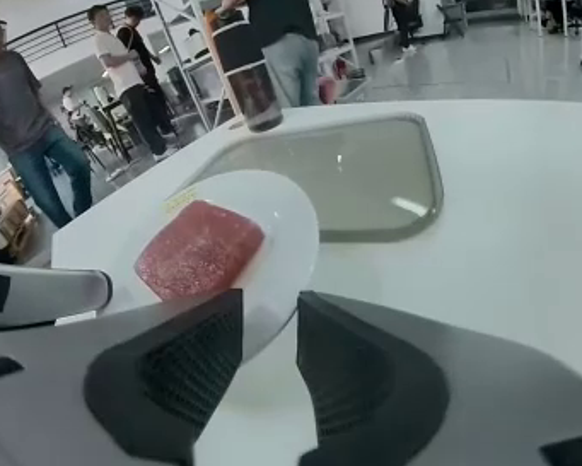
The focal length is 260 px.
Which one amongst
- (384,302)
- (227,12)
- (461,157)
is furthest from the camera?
(227,12)

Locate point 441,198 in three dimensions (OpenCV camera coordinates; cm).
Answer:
(13.3, -2.5, 21.3)

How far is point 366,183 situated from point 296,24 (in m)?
1.213

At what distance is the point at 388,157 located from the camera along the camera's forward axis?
29.4cm

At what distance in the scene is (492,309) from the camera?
0.483 feet

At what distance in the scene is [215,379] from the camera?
94 mm

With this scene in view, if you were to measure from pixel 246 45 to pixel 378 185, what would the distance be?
371mm

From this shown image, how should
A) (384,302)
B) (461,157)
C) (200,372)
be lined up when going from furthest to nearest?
(461,157)
(384,302)
(200,372)

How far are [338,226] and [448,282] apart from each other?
4.02 inches

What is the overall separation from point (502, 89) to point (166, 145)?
344.1cm

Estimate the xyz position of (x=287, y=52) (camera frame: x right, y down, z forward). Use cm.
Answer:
(-0.6, -88.1, 105.8)

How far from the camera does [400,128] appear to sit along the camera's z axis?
1.103ft

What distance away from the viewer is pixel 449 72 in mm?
2541

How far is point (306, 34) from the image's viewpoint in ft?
3.489

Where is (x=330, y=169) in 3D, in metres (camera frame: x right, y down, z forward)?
(0.050, -0.078, 0.315)

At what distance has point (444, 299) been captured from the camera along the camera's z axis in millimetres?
165

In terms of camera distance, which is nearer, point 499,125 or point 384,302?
point 384,302

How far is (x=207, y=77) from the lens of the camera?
1.880 meters

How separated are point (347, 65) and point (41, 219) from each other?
4289mm

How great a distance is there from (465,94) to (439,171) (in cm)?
267.7

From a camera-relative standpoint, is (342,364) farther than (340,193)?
No

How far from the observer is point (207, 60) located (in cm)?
168.1

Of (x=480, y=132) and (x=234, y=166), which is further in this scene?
(x=234, y=166)
